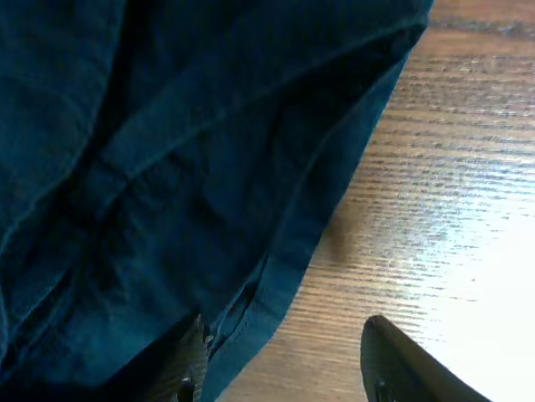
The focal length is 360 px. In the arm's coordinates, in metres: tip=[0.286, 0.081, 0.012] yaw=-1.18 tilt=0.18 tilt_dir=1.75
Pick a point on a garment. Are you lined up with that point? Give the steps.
Garment: at (151, 124)
Going straight down, the gripper lands at: (295, 282)
Error right in the image ≈ -0.043 m
Error up in the image ≈ 0.049 m
Image right, in the arm's axes = (cos(yaw), sin(yaw)) = (cos(-1.18), sin(-1.18)) = (0.381, -0.925)
Image up, in the arm's axes = (-sin(yaw), cos(yaw)) = (0.925, 0.381)
Move = error right × image right + error up × image up = -0.043 × (0.381, -0.925) + 0.049 × (0.925, 0.381) = (0.029, 0.058) m
New position = tip + move = (0.286, 0.081) + (0.029, 0.058) = (0.315, 0.139) m
Distance to move = √(0.029² + 0.058²) = 0.065 m
Lined up (within 0.02 m)? 0.065 ≥ 0.02, so no
